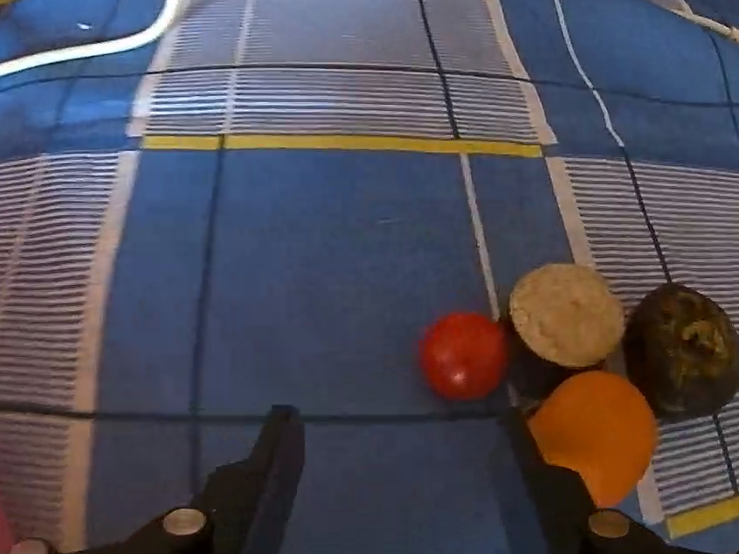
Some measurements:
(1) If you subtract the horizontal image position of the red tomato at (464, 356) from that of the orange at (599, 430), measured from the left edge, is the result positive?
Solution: yes
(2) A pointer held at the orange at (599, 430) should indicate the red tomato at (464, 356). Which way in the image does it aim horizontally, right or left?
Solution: left
